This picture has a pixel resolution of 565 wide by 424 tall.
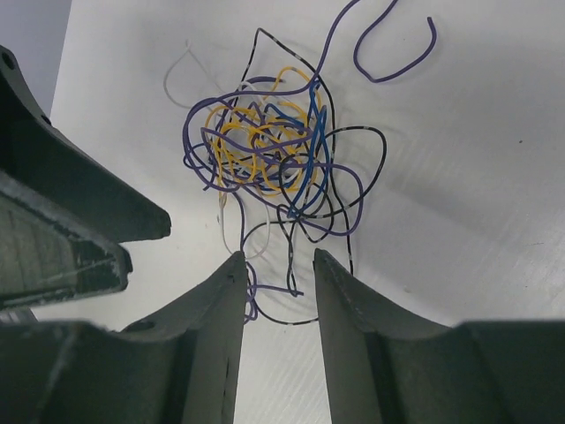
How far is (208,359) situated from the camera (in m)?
0.074

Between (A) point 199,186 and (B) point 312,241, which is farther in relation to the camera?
(A) point 199,186

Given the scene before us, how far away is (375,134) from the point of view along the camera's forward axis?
0.179 meters

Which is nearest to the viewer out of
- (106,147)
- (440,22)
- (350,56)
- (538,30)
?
(538,30)

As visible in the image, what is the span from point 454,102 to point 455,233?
6.1 centimetres

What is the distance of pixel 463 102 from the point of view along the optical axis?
0.156 m

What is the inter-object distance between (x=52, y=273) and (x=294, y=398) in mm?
170

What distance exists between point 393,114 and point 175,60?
18.2 centimetres

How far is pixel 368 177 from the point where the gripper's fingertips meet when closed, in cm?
6.9

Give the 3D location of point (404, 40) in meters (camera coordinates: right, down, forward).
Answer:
(0.060, -0.088, 0.170)

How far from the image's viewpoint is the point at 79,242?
9.0 centimetres

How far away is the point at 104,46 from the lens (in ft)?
1.066

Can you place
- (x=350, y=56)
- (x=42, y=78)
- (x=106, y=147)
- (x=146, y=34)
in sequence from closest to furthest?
1. (x=350, y=56)
2. (x=146, y=34)
3. (x=106, y=147)
4. (x=42, y=78)

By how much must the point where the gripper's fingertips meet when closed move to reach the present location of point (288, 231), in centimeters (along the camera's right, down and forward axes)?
(0.4, -0.8, 6.2)

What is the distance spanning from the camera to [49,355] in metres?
0.032

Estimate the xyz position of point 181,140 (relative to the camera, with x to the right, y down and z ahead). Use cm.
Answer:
(-7.9, -5.9, 26.5)

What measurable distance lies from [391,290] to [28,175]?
184mm

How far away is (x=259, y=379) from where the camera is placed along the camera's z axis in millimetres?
227

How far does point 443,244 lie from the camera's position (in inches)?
6.39

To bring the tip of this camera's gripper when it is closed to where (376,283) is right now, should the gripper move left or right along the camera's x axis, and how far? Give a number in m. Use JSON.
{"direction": "right", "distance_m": 0.050}

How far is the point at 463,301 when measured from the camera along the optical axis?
6.23 inches

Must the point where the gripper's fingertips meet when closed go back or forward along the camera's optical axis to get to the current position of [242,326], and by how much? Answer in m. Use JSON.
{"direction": "back", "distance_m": 0.022}

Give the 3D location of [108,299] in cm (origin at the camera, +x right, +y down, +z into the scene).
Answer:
(-16.9, 8.0, 33.0)

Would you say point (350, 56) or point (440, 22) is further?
point (350, 56)

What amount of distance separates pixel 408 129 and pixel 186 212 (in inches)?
6.66

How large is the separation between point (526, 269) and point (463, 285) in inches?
1.02

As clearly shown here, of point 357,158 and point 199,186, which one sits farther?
point 199,186
